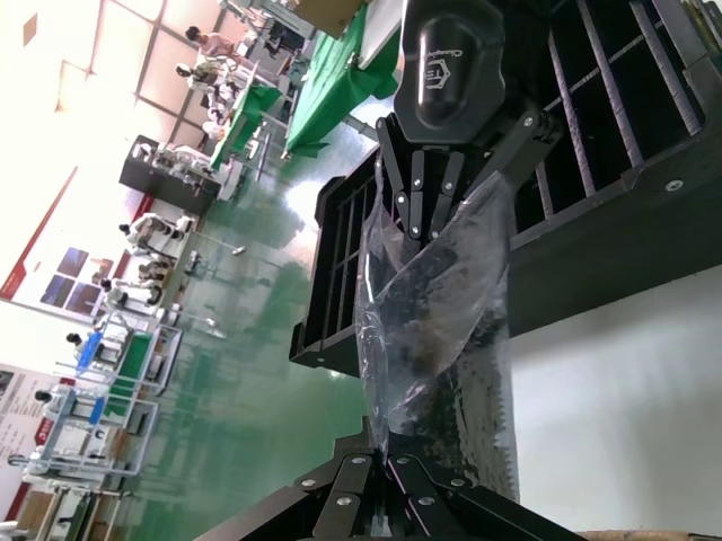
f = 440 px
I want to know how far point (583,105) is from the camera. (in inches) 16.5
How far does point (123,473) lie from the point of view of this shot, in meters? 5.662
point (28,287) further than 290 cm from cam yes
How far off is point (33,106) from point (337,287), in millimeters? 8524
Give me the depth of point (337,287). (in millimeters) 697
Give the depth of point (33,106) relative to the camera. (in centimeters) 697.2
